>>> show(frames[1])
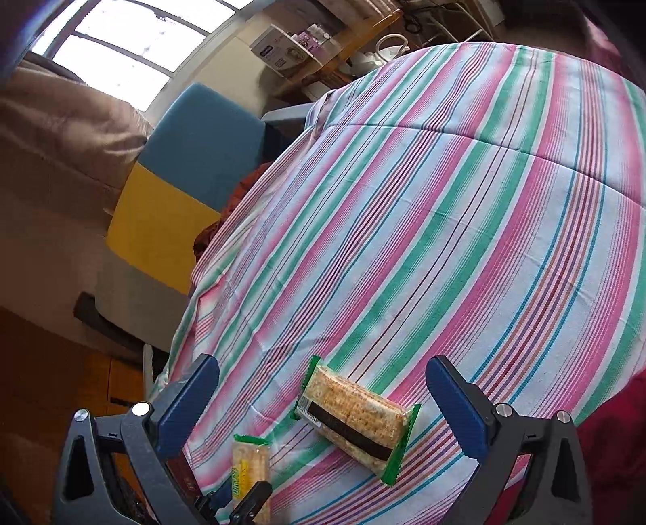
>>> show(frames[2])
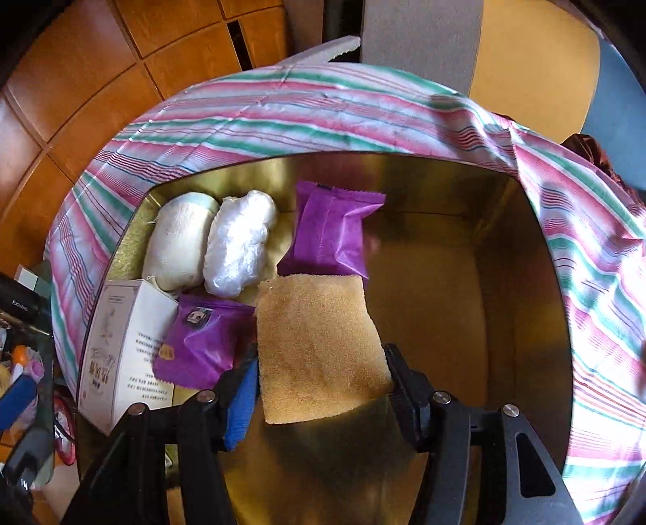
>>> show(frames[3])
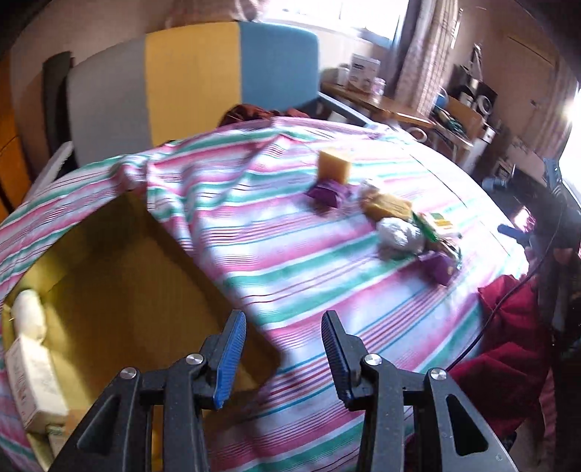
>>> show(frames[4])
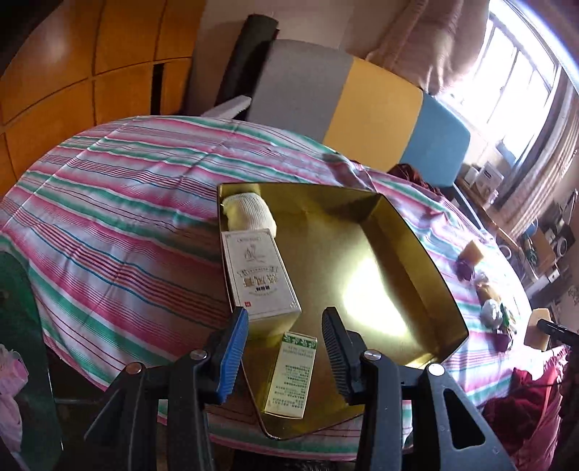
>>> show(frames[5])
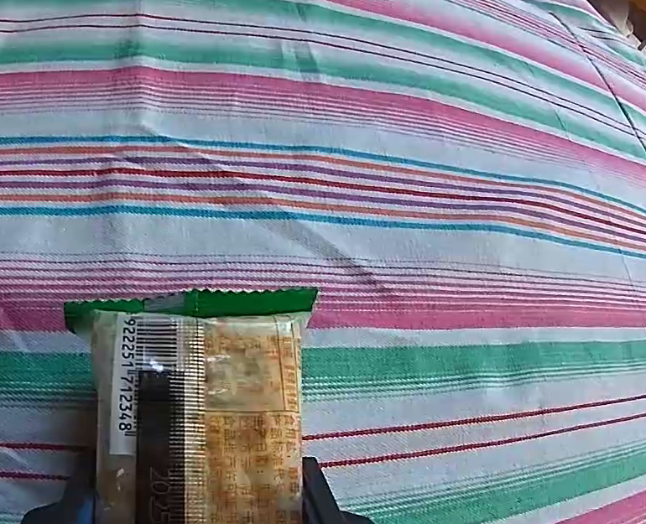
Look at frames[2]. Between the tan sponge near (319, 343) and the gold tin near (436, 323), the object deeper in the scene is the gold tin.
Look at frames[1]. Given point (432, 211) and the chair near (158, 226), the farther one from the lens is the chair near (158, 226).
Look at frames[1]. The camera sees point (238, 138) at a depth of 74.0 centimetres.
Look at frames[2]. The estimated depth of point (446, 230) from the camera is 15.7 centimetres.
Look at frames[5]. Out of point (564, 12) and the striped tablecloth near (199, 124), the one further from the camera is point (564, 12).
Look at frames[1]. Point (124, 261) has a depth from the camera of 79.1 centimetres.
